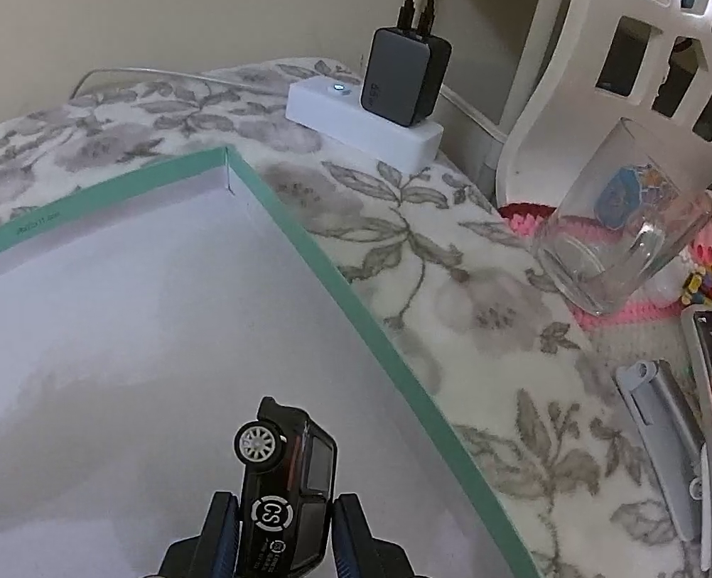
Is the point at (654, 396) more in the foreground than the black toy car at (283, 515)? -> No
How far away does the point at (435, 127) sit from the point where this was shot in cm? No need to be exact. -> 31 cm.
Tell me if the point at (276, 135) is nearer to the camera than 60 cm. -> Yes
Determine the distance from the black toy car at (283, 515) to the point at (654, 396). Use cm. No need to be exact. -> I get 24 cm.
If you stretched a string from the point at (283, 76) straight to the point at (541, 358), how long would it be in cm? No need to be exact. -> I'd say 34 cm.
For my depth test, please say which of the point at (283, 76) and the point at (211, 132) is the farther object. -> Farther: the point at (283, 76)
depth from camera for the point at (541, 358)
Use cm. No need to be exact. -> Around 22 cm.
